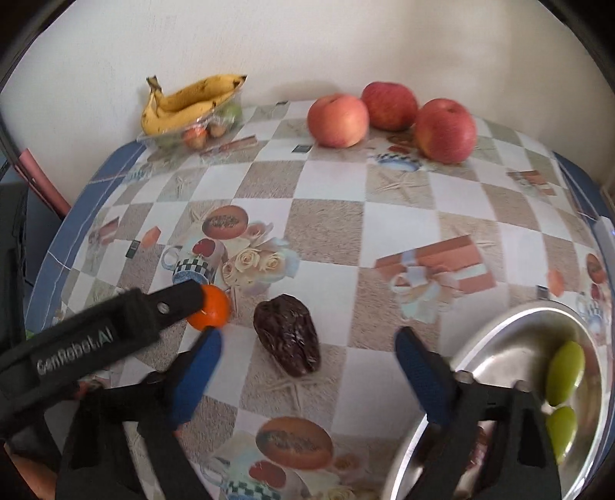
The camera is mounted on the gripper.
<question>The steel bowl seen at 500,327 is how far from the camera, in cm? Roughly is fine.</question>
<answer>11cm.</answer>
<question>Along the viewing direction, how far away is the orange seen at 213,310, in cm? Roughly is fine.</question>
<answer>16cm.</answer>
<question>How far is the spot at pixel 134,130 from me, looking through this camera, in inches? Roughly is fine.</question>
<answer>17in.</answer>
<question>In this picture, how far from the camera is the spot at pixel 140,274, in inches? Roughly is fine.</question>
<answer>8in.</answer>
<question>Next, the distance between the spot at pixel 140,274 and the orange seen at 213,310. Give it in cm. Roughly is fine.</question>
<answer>13cm.</answer>
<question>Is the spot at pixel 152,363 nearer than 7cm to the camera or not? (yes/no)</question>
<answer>No.</answer>
